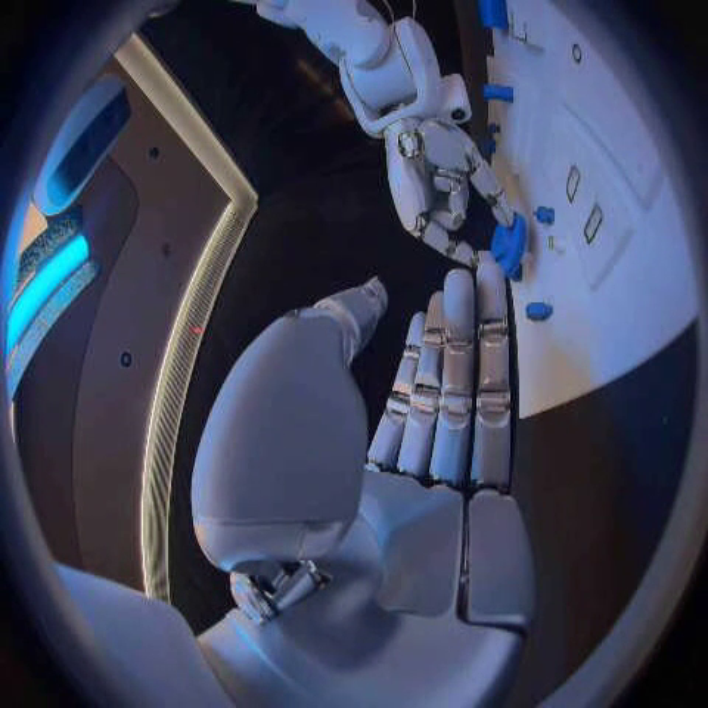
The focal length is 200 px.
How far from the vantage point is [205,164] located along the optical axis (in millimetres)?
926

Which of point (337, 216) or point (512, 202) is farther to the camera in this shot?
point (337, 216)

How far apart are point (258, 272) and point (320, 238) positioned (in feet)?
1.426

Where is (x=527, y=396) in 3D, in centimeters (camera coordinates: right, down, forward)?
(20.2, 4.1, 18.5)

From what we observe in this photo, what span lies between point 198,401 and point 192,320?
423mm

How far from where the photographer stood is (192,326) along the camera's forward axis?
3.419ft

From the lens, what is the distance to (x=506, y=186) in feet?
0.714

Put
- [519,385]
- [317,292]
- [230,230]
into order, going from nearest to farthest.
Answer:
1. [519,385]
2. [317,292]
3. [230,230]

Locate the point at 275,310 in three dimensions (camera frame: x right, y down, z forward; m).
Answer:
(-0.396, -0.162, 0.899)

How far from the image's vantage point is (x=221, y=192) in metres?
1.102

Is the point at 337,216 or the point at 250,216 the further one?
the point at 250,216

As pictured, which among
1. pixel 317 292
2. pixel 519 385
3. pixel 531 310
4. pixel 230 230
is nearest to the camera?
pixel 531 310

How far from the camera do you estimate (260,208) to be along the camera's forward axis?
1332 millimetres

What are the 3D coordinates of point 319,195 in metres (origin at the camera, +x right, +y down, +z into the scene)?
(-0.225, -0.734, 1.020)

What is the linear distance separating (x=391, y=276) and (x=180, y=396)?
1.353 metres

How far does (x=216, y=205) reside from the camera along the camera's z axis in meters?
1.085

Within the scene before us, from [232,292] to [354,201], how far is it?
0.885m

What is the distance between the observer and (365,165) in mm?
939

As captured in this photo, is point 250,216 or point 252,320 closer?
point 252,320

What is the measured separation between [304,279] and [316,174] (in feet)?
2.386

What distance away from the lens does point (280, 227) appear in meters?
1.092

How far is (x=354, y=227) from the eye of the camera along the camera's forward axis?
82.9 cm

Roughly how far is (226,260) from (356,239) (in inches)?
41.77
